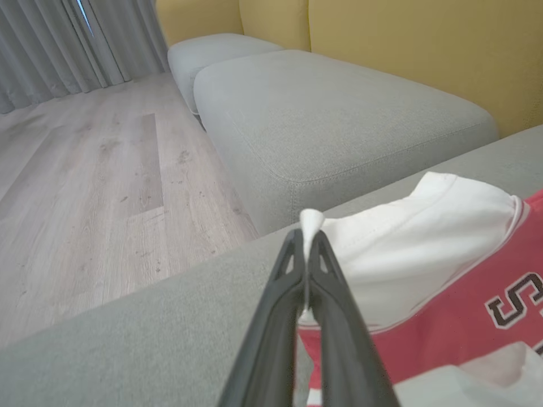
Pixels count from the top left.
What's the distance from my viewpoint to the spot at pixel (98,381), in millimeters? Number only.
228
What distance separates the spot at pixel (463,374) from the camera, in millimeters? Number only.
159
the camera and the spot at pixel (43,87) more than 1900 mm apart? True or false?
True.
Figure out whether the spot at pixel (242,265) or the spot at pixel (275,301) is nearer the camera.
spot at pixel (275,301)
At what distance from the camera does the spot at pixel (117,187) appear, in millimeters? Number only.
1261
